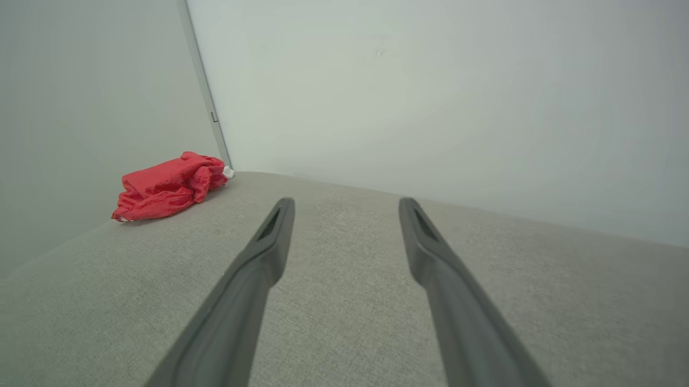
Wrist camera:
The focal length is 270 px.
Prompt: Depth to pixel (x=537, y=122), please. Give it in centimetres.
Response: 48.4 centimetres or so.

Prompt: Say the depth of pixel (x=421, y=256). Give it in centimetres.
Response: Maybe 8.2 centimetres.

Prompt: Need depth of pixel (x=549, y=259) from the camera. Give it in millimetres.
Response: I'd estimate 299 millimetres.

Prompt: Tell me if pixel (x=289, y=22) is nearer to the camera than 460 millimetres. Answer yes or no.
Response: No

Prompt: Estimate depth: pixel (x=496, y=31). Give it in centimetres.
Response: Estimated at 46.5 centimetres.

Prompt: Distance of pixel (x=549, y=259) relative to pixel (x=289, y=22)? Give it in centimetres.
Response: About 74.4 centimetres.

